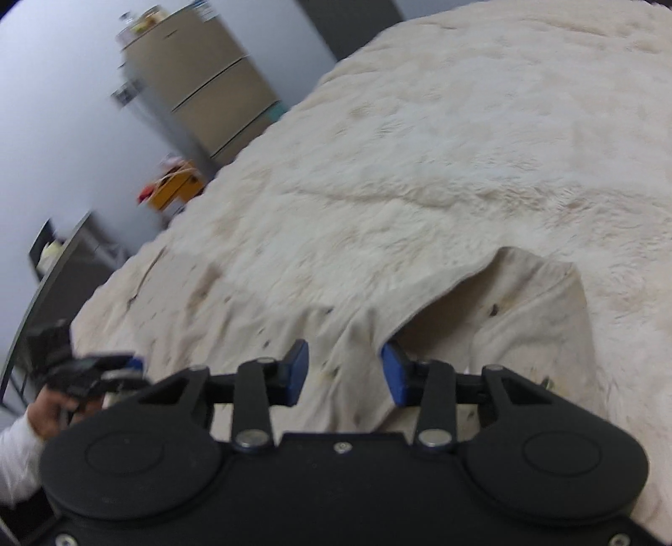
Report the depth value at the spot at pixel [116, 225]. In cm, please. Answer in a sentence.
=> That's 123.4 centimetres.
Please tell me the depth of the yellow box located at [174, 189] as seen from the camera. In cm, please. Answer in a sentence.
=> The yellow box located at [174, 189] sits about 101.3 centimetres away.
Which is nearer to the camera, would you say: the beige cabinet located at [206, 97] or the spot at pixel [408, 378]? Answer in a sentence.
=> That would be the spot at pixel [408, 378].
